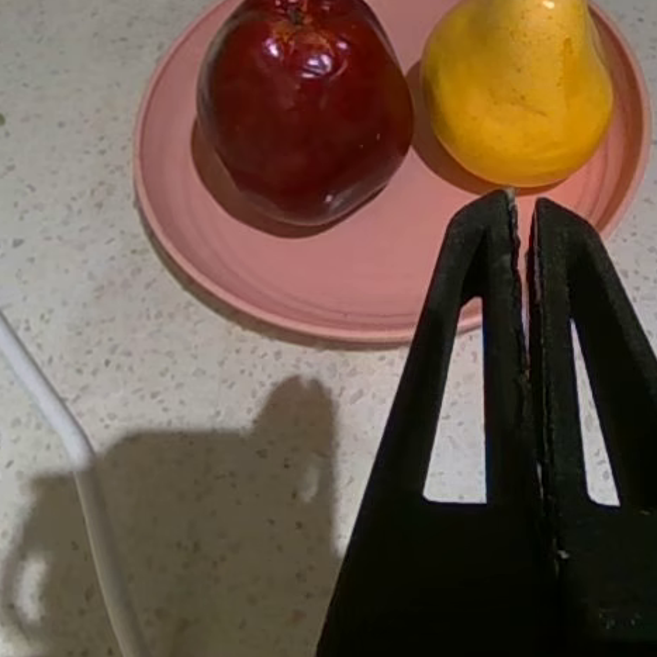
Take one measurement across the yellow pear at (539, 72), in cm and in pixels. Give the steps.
Actual span ≈ 6.3 cm
Endpoints: (425, 94), (605, 60)
Span in pixels = √((605 − 425)² + (94 − 60)²) = 183 px
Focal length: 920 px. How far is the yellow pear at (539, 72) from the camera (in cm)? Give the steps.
Distance = focal length × actual span / span in pixels = 920 × 6.3 / 183 = 31.7 cm
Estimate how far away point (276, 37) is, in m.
0.279
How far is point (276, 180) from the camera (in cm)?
29.8
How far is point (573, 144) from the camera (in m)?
0.316
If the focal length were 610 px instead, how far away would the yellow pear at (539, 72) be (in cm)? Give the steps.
Distance = focal length × actual span / span in pixels = 610 × 6.3 / 183 = 21.0 cm
